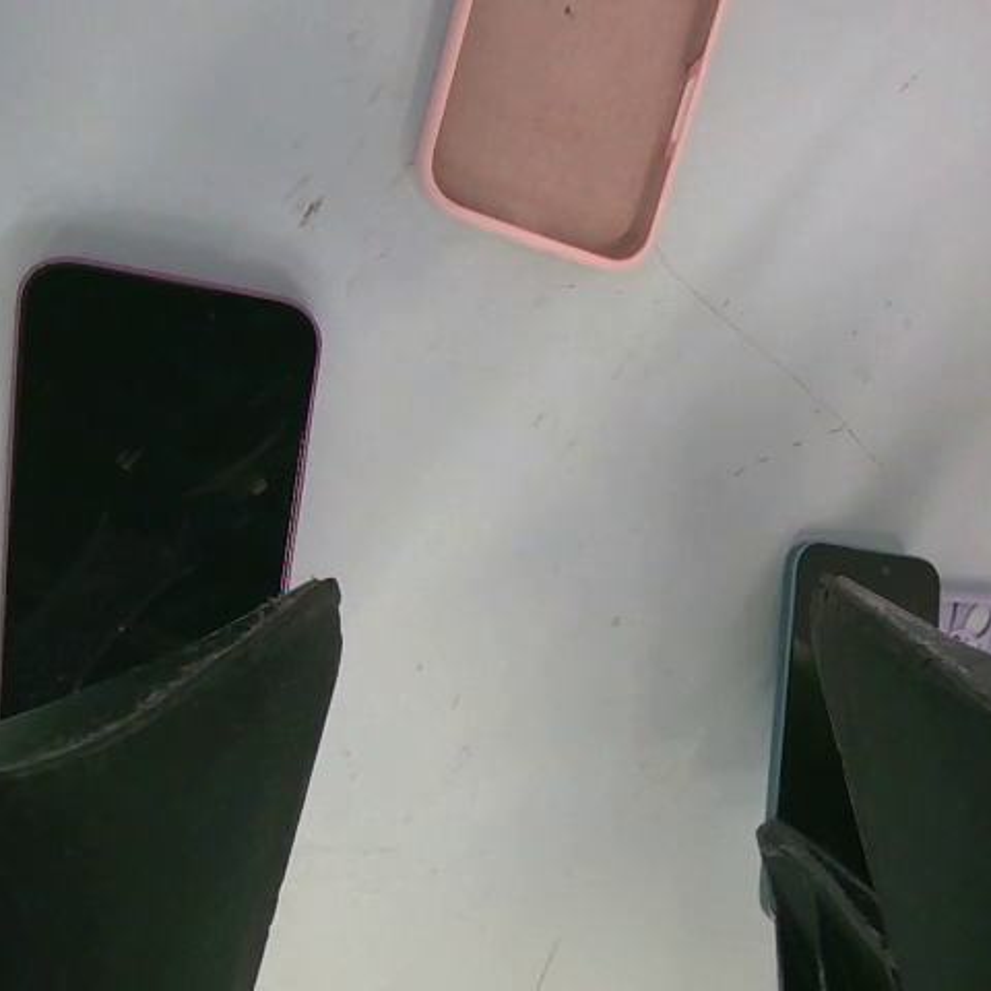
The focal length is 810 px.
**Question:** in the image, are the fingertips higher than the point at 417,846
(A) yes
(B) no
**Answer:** (A)

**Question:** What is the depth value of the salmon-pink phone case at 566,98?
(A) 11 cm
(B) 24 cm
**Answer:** (B)

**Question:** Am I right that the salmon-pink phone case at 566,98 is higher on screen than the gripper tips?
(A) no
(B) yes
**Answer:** (B)

